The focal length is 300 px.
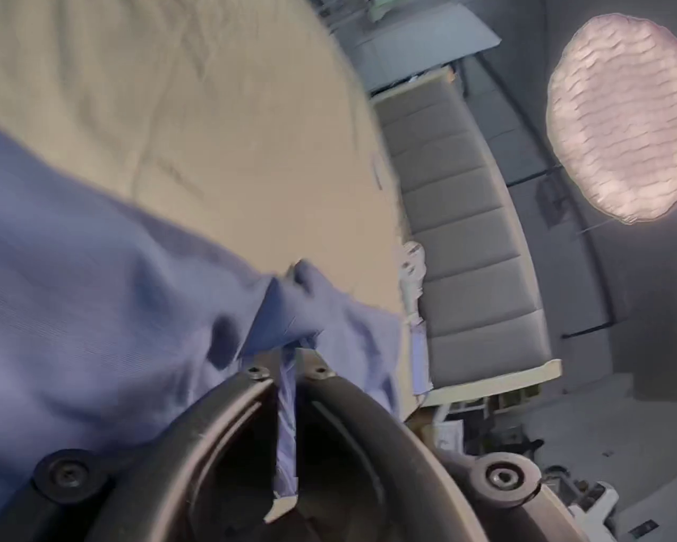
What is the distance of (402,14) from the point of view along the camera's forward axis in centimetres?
282.7

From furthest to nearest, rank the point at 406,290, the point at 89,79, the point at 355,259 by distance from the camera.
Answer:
the point at 406,290
the point at 355,259
the point at 89,79

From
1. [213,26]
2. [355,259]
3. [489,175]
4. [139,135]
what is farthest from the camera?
[489,175]

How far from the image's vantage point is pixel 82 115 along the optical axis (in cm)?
8.8

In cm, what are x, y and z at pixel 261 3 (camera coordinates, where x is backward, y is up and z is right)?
(-31.0, 38.5, -9.8)

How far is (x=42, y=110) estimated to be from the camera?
0.225 ft

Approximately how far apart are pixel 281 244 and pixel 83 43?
0.202 m

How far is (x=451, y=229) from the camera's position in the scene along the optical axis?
2.964 feet

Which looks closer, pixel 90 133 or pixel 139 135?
pixel 90 133

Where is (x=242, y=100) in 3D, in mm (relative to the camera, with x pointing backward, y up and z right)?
(-224, 148, -81)

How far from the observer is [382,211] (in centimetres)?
67.1

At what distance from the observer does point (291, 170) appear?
290mm

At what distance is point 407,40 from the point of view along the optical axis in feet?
8.471

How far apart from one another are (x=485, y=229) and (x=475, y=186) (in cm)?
14.7

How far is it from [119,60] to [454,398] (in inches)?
38.37

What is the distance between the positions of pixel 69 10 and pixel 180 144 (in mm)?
108

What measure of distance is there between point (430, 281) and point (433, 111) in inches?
25.29

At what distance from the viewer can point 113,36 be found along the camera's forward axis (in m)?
0.100

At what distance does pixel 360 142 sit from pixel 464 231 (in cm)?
44.4

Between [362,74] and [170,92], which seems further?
[362,74]

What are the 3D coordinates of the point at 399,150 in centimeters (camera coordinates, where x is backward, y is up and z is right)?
(-104.5, 43.5, 23.6)

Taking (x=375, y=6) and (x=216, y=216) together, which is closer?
(x=216, y=216)

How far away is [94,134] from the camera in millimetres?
96
